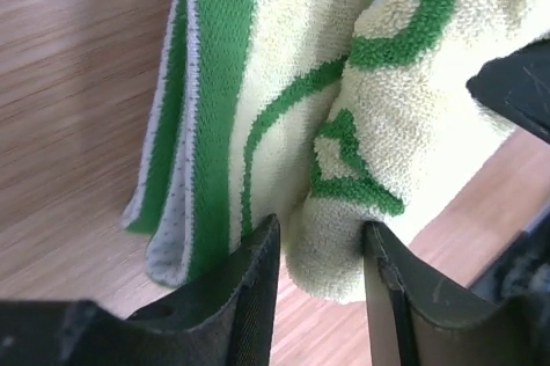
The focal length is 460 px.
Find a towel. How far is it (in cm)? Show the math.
Position in the image: (335, 17)
Endpoints: (163, 53), (496, 117)
Size in pixels = sqrt((496 - 163)^2 + (117 - 53)^2) = 339 px
True size ≈ 9.7 cm
Depth = focal length * true size / size in pixels = 460 * 9.7 / 339 = 13.2 cm
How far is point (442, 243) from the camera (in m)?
0.281
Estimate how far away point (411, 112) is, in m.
0.127
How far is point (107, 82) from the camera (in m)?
0.114
